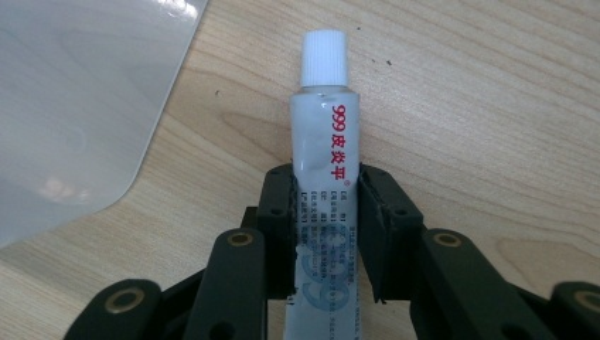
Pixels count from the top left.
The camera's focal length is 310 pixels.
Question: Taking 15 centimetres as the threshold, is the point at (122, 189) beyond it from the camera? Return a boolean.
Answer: False

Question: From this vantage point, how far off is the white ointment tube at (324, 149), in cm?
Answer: Approx. 7.9 centimetres.

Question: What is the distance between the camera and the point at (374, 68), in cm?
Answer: Approx. 10.7 centimetres.

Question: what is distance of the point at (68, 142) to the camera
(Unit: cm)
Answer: Approx. 11.7 centimetres.

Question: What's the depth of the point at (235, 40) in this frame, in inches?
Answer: Approx. 4.3 inches.

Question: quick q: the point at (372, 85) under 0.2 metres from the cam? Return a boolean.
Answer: True

